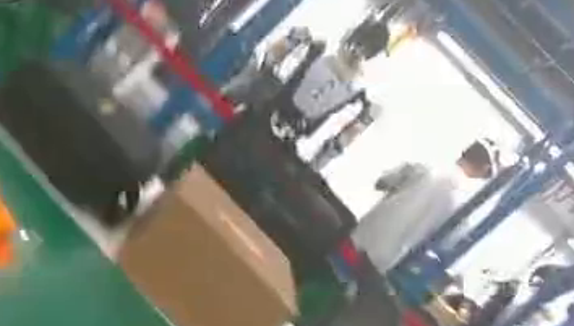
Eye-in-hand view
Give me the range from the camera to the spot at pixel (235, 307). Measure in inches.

32.5 in

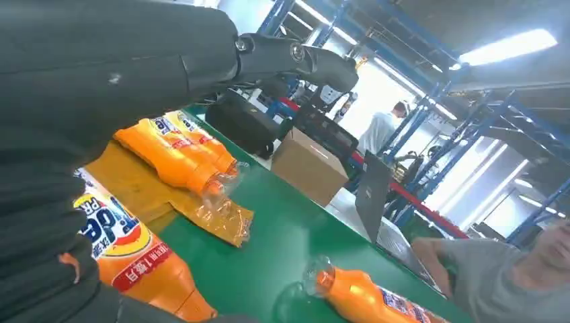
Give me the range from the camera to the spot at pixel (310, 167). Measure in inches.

32.9 in

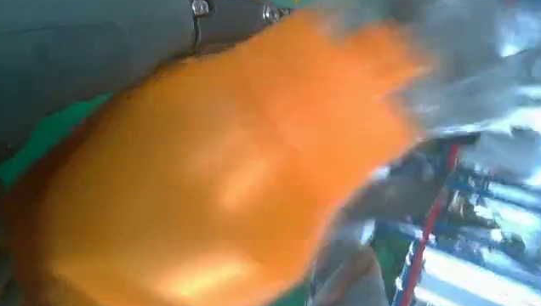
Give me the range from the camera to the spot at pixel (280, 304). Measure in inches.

30.1 in

